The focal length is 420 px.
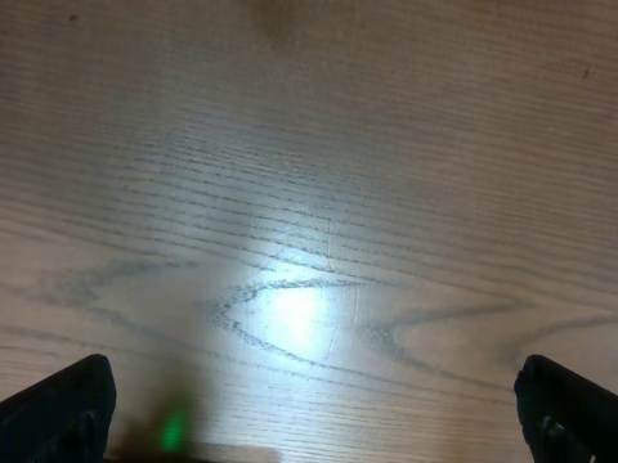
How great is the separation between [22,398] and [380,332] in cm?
24.2

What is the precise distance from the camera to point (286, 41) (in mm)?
209

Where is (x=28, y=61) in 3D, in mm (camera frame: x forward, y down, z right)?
(210, -86, -141)

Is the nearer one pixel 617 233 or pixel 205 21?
pixel 205 21

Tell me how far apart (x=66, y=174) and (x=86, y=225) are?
0.032 metres

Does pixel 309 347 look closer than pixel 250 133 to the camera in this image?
No

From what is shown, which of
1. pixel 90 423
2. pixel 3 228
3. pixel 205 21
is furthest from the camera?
pixel 3 228

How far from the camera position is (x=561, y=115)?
0.228 metres

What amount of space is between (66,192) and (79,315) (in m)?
0.088

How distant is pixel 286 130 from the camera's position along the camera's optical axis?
22.8cm

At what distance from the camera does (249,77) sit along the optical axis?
0.216m

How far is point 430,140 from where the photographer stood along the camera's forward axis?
0.763ft

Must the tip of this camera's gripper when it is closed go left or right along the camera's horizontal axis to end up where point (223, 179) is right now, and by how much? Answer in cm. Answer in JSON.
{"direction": "left", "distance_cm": 4.9}

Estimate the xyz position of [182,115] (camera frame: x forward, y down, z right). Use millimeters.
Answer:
(223, -62, -68)

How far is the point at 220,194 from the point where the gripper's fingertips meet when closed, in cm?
16.6

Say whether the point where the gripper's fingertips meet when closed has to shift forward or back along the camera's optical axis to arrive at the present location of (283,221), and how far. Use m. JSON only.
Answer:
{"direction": "forward", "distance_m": 0.156}

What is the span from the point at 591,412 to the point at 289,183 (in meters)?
0.191

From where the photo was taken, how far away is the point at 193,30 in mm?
206

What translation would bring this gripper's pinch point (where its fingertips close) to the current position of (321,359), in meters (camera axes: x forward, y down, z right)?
(0.202, 0.057, 0.009)

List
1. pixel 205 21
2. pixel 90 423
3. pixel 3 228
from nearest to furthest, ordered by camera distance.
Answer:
pixel 90 423
pixel 205 21
pixel 3 228

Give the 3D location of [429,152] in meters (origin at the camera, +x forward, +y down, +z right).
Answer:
(0.236, -0.045, 0.068)

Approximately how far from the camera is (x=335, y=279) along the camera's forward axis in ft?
0.884

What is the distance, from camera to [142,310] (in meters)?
0.276

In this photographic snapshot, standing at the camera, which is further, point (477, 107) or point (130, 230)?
point (130, 230)

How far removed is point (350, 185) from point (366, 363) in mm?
135

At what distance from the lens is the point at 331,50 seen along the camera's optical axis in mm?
212

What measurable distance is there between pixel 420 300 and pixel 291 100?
15.3cm
